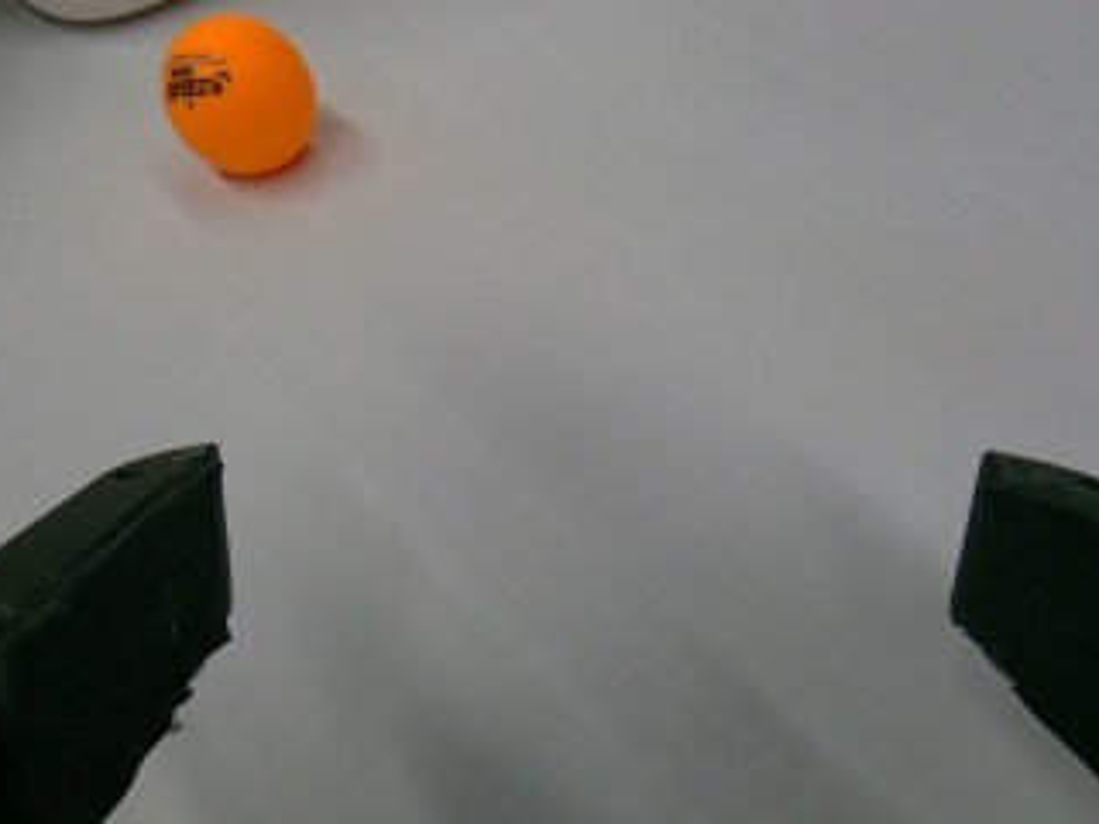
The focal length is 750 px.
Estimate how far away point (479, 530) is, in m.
0.14
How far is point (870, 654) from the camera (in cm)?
12.6
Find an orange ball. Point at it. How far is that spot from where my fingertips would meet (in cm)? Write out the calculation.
Where the fingertips would meet: at (573, 455), depth ≈ 11.2 cm
Orange ball: at (238, 94), depth ≈ 18.8 cm
Ahead = object depth − fingertip depth = 18.8 − 11.2 = 7.6 cm
Right of the fingertips ≈ -7.8 cm
Down from the fingertips ≈ -8.7 cm
Straight-line distance = √(ahead² + right² + down²) = √(7.6² + (-7.8)² + (-8.7)²) = 13.9 cm
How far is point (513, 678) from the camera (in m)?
0.13
